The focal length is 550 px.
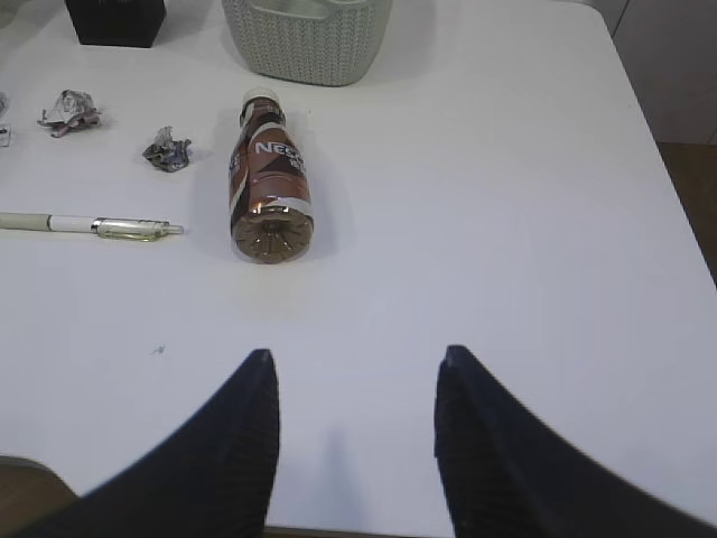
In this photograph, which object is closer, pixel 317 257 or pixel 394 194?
pixel 317 257

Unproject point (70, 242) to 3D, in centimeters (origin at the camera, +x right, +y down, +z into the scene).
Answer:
(-21.3, -0.4, 40.6)

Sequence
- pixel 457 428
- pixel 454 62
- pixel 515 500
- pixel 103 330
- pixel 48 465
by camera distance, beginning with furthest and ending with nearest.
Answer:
pixel 454 62 > pixel 103 330 > pixel 48 465 > pixel 457 428 > pixel 515 500

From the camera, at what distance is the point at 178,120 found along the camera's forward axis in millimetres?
499

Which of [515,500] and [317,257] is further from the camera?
[317,257]

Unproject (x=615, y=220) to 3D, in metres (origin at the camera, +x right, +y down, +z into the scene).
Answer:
(0.207, -0.022, 0.449)

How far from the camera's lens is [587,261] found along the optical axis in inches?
16.54

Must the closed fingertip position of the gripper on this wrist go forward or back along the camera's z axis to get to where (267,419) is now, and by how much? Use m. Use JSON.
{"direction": "back", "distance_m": 0.020}

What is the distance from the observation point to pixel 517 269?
41.2 centimetres

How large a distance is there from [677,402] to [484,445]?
13.11 inches

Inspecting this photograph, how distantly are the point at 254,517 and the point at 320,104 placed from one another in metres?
0.467

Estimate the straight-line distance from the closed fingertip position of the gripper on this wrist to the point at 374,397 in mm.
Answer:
234

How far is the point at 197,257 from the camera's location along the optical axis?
0.404 m

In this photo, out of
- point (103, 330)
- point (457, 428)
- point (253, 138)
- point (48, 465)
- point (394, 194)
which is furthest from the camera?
point (394, 194)

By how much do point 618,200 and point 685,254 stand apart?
67 mm

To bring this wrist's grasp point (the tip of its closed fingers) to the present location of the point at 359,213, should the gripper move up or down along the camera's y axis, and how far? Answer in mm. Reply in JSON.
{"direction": "up", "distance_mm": 53}

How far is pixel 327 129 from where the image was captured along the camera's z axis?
502 mm

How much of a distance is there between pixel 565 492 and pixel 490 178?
42.3cm

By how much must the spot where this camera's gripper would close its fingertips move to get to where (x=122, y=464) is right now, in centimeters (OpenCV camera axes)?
(-13.4, 9.7, 19.3)

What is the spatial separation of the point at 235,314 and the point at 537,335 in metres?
0.207

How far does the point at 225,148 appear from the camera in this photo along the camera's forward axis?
1.570 ft

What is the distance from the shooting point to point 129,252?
0.403 meters

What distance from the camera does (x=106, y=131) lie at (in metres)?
0.484

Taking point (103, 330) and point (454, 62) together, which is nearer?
point (103, 330)

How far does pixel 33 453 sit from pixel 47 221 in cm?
17.1

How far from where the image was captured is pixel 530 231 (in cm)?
43.7

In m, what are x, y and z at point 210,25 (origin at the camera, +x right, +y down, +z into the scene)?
(-0.163, -0.240, 0.598)
